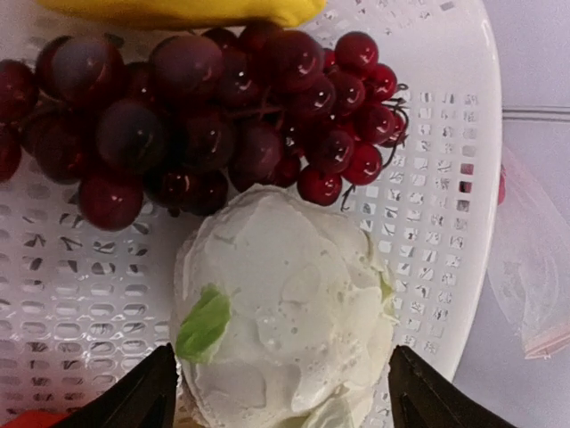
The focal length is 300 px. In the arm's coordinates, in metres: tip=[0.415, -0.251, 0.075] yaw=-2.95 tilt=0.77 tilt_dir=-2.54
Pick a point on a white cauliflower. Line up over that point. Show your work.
White cauliflower: pixel (285, 312)
Where the gripper would land: (283, 363)
Error right in the image ≈ 0.001 m
Error up in the image ≈ 0.019 m
Image right, in the arm's axes = (cos(yaw), sin(yaw)) = (cos(-2.95), sin(-2.95)) = (-0.982, -0.190)
Image up, in the arm's axes = (-sin(yaw), cos(yaw)) = (0.190, -0.982)
Move = error right × image right + error up × image up = 0.001 × (-0.982, -0.190) + 0.019 × (0.190, -0.982) = (0.003, -0.019) m
Target = tip + move = (0.415, -0.251) + (0.003, -0.019) = (0.418, -0.270) m
Length of the move = √(0.003² + (-0.019)²) = 0.019 m
Lined up to begin with (within 0.02 m)? 0.019 < 0.02, so yes
